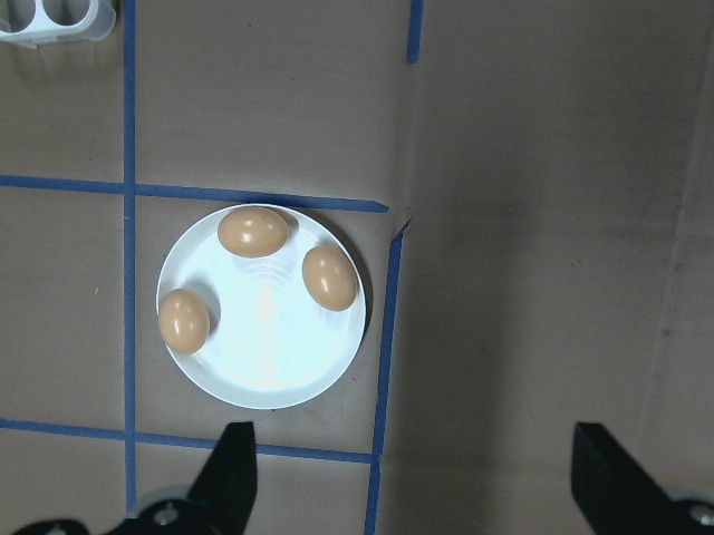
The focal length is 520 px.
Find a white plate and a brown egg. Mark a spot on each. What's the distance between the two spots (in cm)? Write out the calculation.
White plate: pixel (276, 348), depth ≈ 46.8 cm
Brown egg: pixel (184, 323), depth ≈ 43.7 cm
Difference across the image ≈ 7.7 cm
Depth difference = 46.8 - 43.7 = 3.1 cm
Straight-line distance = sqrt(difference across the image^2 + depth difference^2) = sqrt(7.7^2 + 3.1^2) = 8.3 cm
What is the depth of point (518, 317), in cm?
45.3
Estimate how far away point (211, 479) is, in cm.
11.3
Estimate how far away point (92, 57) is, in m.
0.44
